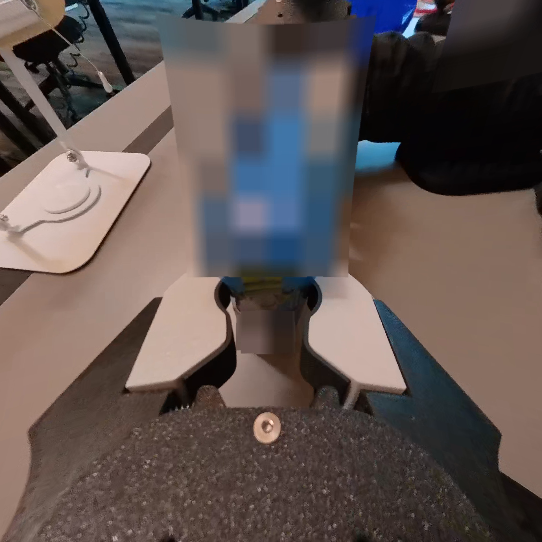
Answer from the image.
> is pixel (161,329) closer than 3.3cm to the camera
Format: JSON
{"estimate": false}
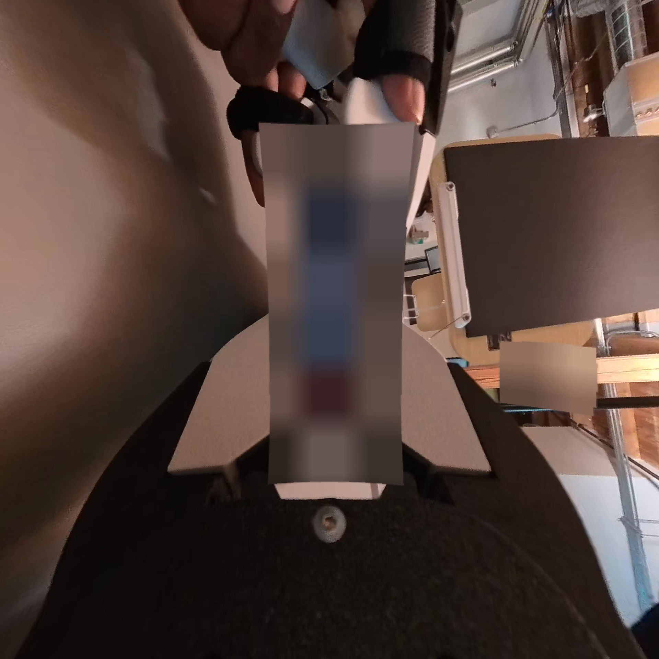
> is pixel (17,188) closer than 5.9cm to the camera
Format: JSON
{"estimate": false}
